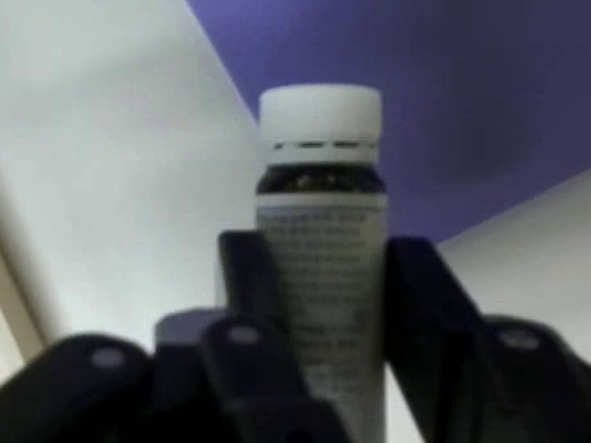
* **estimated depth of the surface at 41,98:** 31.6 cm
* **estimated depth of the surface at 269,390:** 11.5 cm
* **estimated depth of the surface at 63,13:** 31.3 cm
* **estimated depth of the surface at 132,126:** 31.8 cm
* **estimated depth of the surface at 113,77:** 31.6 cm
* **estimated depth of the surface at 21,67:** 31.5 cm
